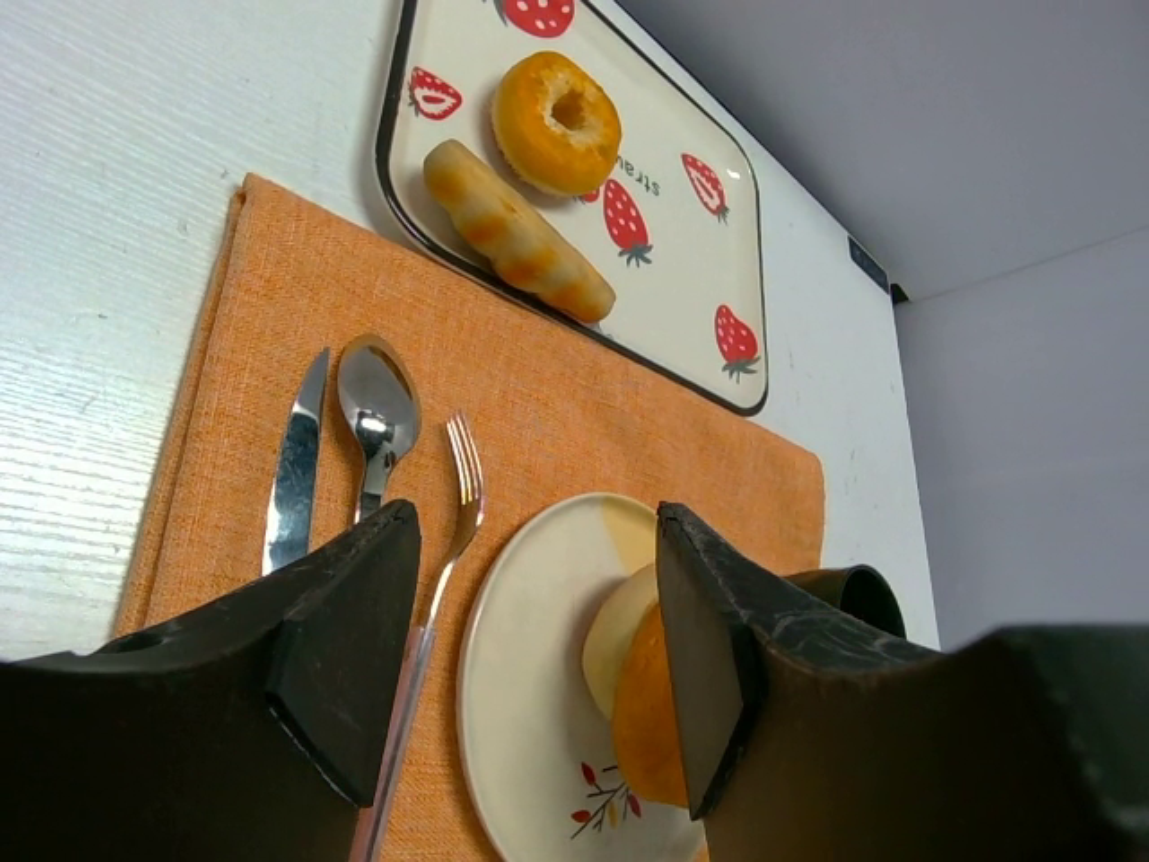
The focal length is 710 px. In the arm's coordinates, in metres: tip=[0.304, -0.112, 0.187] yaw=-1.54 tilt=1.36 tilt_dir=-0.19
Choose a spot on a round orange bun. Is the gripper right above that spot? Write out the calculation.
Round orange bun: at (557, 124)
Spot straight below the gripper: (224, 600)
Offset right in the image: about 0.120 m
Offset up in the image: about 0.280 m
Image right, in the arm's axes = (cos(yaw), sin(yaw)) = (cos(-1.54), sin(-1.54)) = (0.031, -1.000)
Image up, in the arm's axes = (-sin(yaw), cos(yaw)) = (1.000, 0.031)
Move = offset right * image right + offset up * image up = 0.120 * (0.031, -1.000) + 0.280 * (1.000, 0.031) = (0.284, -0.111) m
Target = tip + move = (0.304, -0.112) + (0.284, -0.111) = (0.588, -0.223) m
Distance to move = sqrt(0.284^2 + (-0.111)^2) = 0.305 m
Lined up (within 0.02 m)? 0.305 >= 0.02, so no
